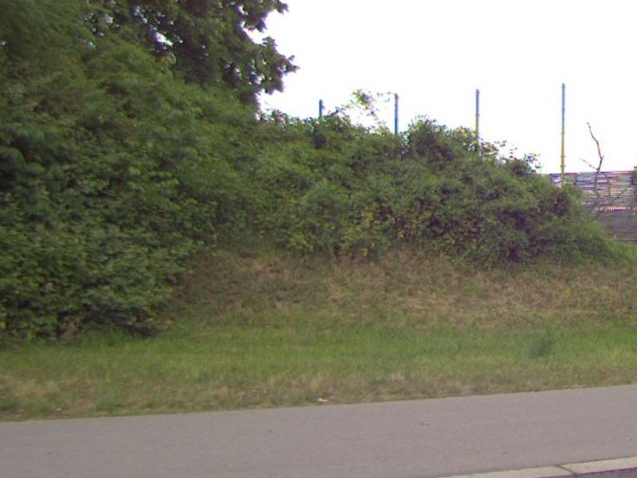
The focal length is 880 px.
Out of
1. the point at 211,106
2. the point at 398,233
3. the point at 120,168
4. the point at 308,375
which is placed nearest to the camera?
the point at 308,375

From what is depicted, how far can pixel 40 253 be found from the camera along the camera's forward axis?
14.7 metres

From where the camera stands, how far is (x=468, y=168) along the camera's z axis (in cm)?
1898

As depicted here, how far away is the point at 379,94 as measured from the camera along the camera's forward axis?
26.0 m

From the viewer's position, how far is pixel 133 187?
1617 centimetres

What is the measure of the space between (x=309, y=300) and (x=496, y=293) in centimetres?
371

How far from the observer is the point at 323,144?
20.0 meters

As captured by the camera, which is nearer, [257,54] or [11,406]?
[11,406]

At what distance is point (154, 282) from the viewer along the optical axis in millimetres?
14554

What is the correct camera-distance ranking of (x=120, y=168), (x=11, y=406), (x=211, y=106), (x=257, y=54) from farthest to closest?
(x=257, y=54) > (x=211, y=106) > (x=120, y=168) > (x=11, y=406)

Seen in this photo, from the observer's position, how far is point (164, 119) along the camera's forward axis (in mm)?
16930

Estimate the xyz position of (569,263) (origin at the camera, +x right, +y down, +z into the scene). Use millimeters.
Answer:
(5344, 496, 18303)

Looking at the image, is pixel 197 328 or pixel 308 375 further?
pixel 197 328

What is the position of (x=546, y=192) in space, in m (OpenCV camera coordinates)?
(5.24, -1.05, 19.93)

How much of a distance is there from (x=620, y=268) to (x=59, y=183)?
1093 cm

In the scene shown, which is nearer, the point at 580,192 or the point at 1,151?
the point at 1,151

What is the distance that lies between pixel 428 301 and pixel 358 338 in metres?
3.60

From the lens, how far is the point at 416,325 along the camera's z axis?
15.0m

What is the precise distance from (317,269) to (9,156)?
17.6ft

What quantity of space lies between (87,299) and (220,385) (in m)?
5.90

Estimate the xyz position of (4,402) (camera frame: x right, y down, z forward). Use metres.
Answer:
(-2.50, 1.30, 8.04)

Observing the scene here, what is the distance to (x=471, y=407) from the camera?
7612mm

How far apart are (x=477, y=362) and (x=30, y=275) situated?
22.9ft
